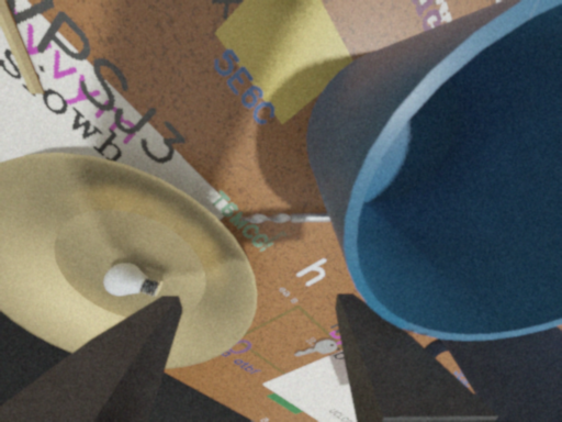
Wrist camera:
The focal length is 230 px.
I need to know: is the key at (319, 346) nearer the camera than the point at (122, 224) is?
No.
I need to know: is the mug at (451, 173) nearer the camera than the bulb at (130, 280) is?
Yes.
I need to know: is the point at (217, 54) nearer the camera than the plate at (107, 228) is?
Yes.
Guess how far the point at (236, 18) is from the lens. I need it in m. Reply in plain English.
The camera is separated from the point at (236, 18) by 0.112 meters.
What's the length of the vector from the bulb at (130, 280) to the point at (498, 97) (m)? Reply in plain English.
As the crow flies, the bulb at (130, 280) to the point at (498, 97) is 0.234 meters.
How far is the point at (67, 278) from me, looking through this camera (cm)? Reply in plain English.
The distance from the camera to the point at (67, 278) is 18.8 centimeters.
